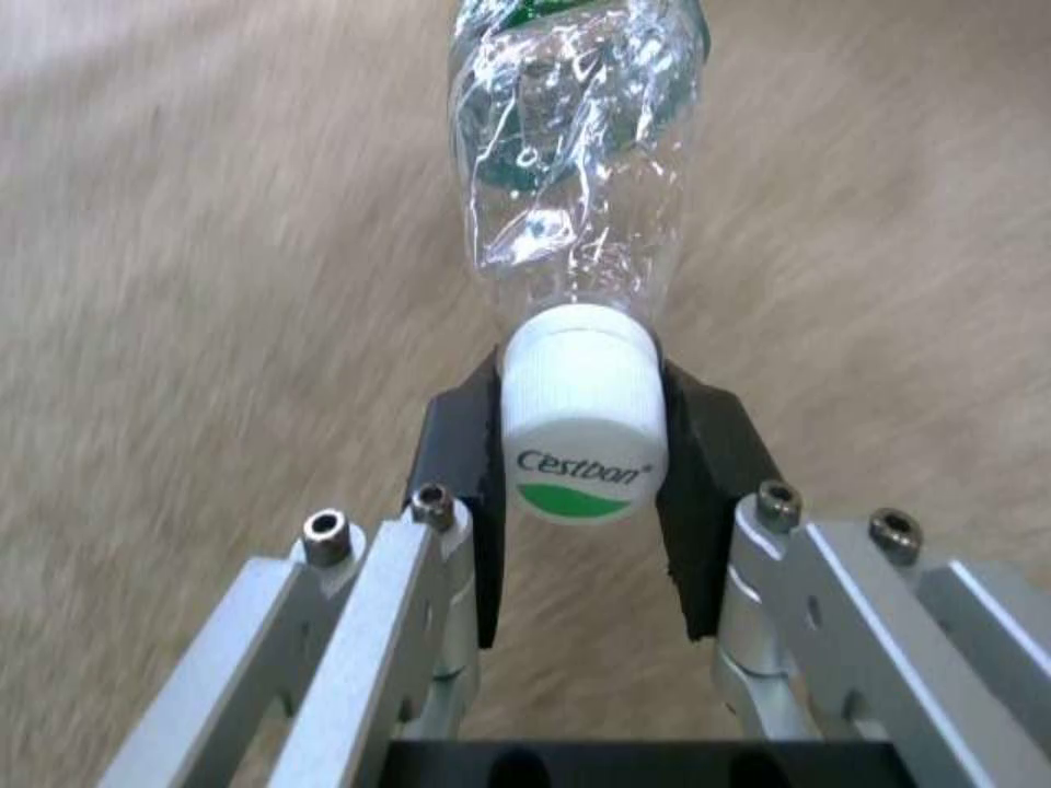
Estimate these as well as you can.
Side to side, the width of the white cap is about 3 cm.
From the crinkled plastic liner at x=570, y=94 to the white cap at x=581, y=406 it is 6 cm.
In this image, the depth of the white cap is roughly 10 cm.
